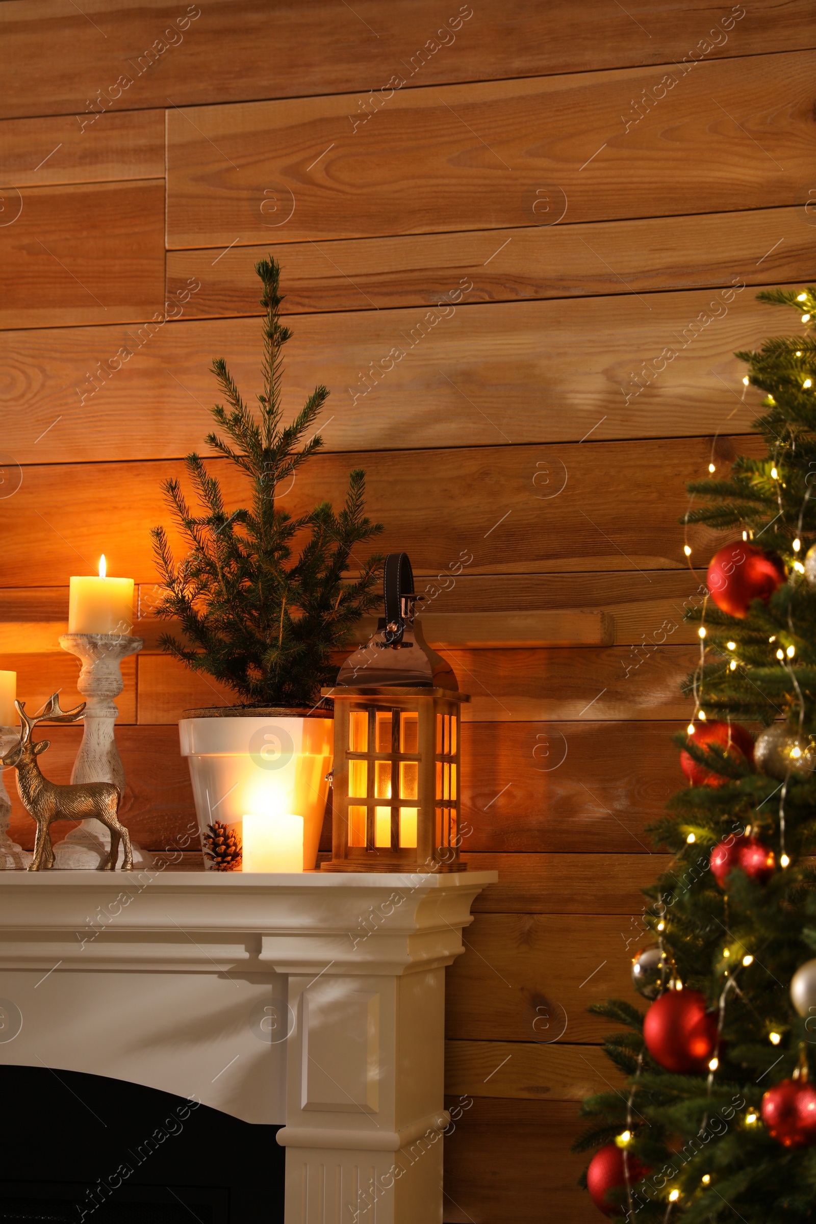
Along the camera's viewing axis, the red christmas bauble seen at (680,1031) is 5.2 ft out.
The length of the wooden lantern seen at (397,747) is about 1.1 ft.
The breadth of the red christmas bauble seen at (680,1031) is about 0.2 ft.
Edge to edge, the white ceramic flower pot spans 0.6 ft.
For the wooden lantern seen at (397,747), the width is 0.4 ft.
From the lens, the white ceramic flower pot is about 6.5 ft away.
